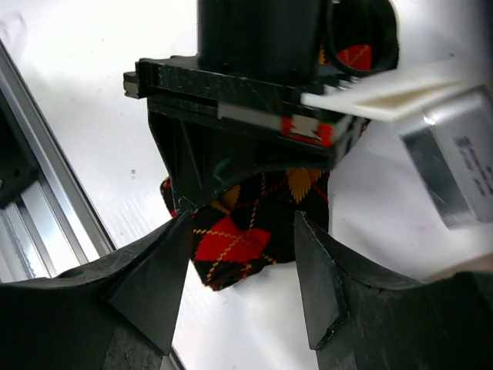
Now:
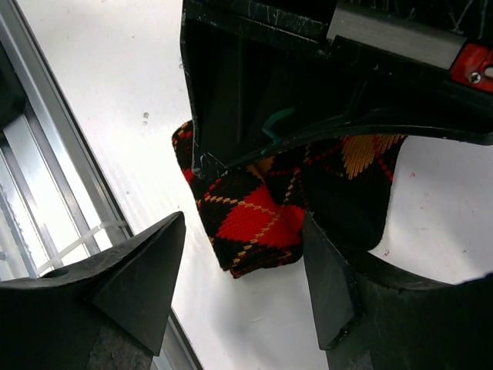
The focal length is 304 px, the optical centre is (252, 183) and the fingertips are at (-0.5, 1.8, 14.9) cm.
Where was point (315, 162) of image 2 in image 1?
[270, 193]
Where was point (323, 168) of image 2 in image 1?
[276, 197]
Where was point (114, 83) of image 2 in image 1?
[108, 150]
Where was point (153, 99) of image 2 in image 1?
[139, 159]
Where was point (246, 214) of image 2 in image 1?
[213, 240]
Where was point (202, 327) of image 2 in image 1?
[185, 337]
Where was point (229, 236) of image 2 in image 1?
[203, 258]
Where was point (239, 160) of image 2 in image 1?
[204, 199]
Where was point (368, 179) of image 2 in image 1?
[310, 202]
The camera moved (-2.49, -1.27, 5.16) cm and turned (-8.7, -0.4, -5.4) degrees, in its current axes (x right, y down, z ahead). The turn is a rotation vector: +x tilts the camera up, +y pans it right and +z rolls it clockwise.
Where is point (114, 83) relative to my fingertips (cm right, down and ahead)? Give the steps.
In image 1: (108, 150)
Lens distortion: small
With the camera's turn undone = (108, 150) rotated by (8.7, 0.4, 5.4) degrees = (112, 88)
Parallax in y = 88 − 83 = 5 px, too small to triangulate
Depth by eye ≈ 20.2 cm
Right of the camera = (x − centre x) × depth / focal length = (114 − 252) × 20.2 / 304 = -9.2 cm
Down from the camera = (y − centre y) × depth / focal length = (83 − 183) × 20.2 / 304 = -6.6 cm
From the fingertips = (right, down, depth) − fingertips = (-9.2, -6.6, 20.2) − (-0.5, 1.8, 14.9) = (-8.7, -8.4, 5.3) cm
Would the fingertips close on that exact spot? no
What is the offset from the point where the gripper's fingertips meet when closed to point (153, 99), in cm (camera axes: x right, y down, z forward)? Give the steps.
In image 1: (139, 159)
Lens distortion: small
With the camera's turn undone = (139, 159) rotated by (8.7, 0.4, 5.4) degrees = (143, 101)
Parallax in x = 143 − 153 = -10 px
Pixels from centre = 143 − 252 = -109 px
Depth = (focal length × move right − pixels from centre × move ahead) / parallax = (304 × (-2.49) − (-109) × 5.16) / (-10) = (-756.96 − (-562.44)) / (-10) = -194.52 / (-10) = 19.5 cm
Right of the camera = (x − centre x) × depth / focal length = (153 − 252) × 19.5 / 304 = -6.4 cm
Down from the camera = (y − centre y) × depth / focal length = (99 − 183) × 19.5 / 304 = -5.4 cm
From the fingertips = (right, down, depth) − fingertips = (-6.4, -5.4, 19.5) − (-0.5, 1.8, 14.9) = (-5.9, -7.2, 4.6) cm
Would the fingertips close on that exact spot? no
